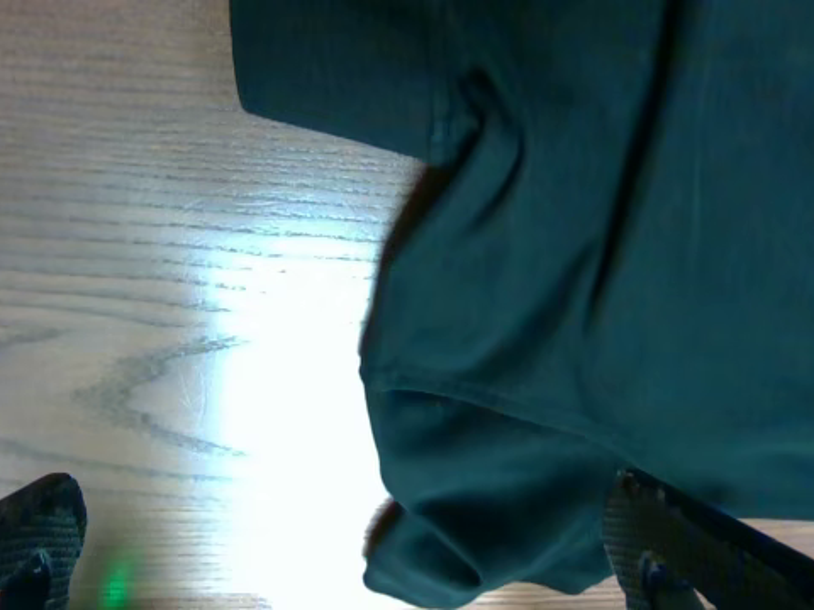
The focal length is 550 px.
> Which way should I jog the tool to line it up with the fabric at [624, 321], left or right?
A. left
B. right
B
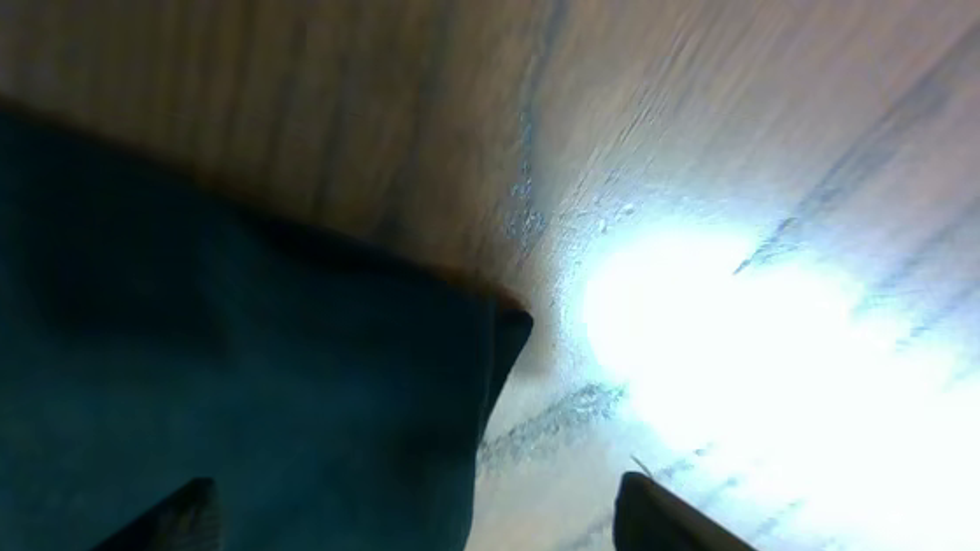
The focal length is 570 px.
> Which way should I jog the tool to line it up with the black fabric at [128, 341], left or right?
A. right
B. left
B
